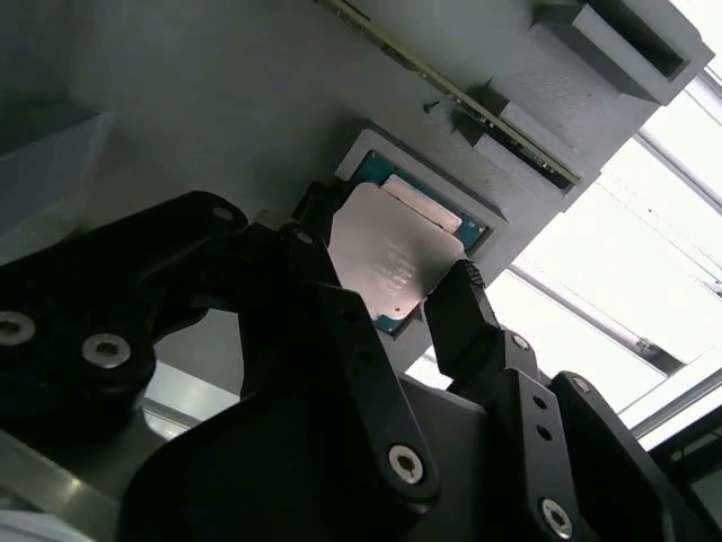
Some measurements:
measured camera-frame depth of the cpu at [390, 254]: 0.148 m
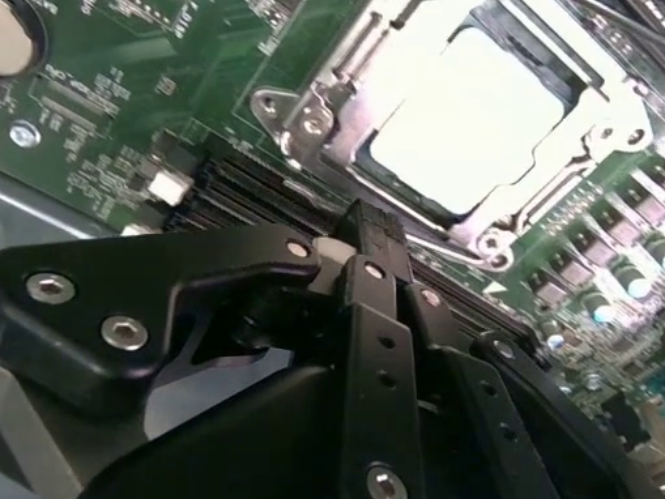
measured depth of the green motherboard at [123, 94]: 0.144 m
